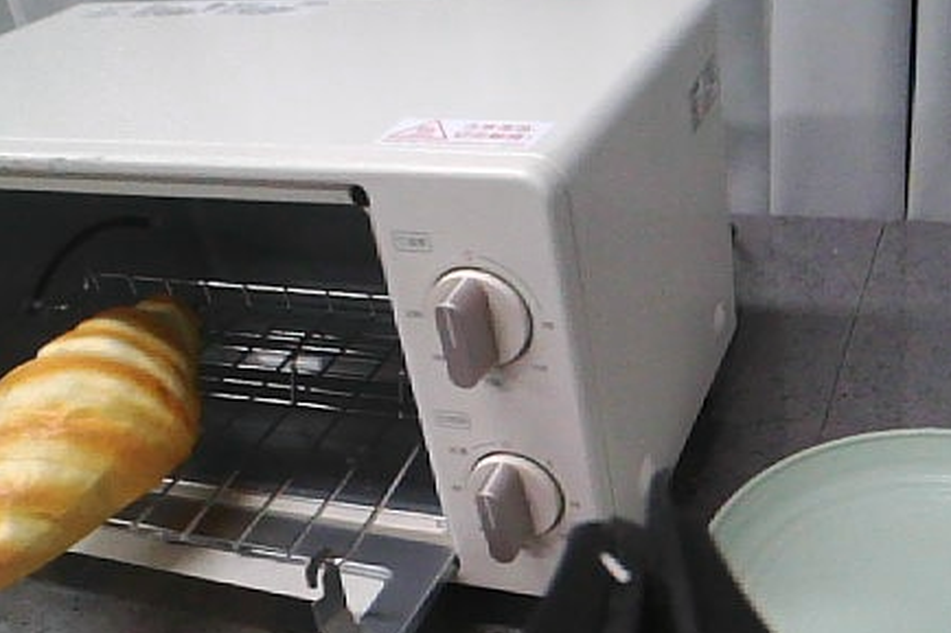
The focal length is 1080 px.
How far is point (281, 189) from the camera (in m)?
0.349
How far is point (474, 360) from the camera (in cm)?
33.8
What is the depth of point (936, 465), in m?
0.470
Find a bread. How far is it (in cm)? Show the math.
Position in the image: (84, 428)
Edges: (22, 364), (124, 504)
Size in pixels = √((124 - 22)² + (504 - 364)²) = 173 px
Physical size ≈ 6.6 cm
Depth = focal length · physical size / size in pixels = 1080 · 6.6 / 173 = 41.2 cm
